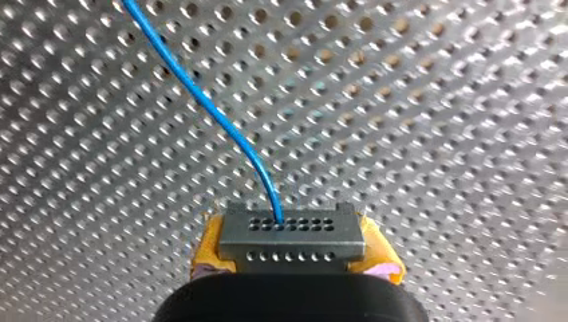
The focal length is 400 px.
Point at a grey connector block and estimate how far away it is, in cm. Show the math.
Pixel: (310, 244)
Opposite edges: (220, 238), (362, 238)
Span in pixels = 362 - 220 = 142 px
Actual span ~ 4.0 cm
Distance from the camera = focal length * actual span / span in pixels = 400 * 4.0 / 142 = 11.3 cm
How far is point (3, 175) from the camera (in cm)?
31.4
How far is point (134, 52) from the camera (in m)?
0.25
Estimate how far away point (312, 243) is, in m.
0.11
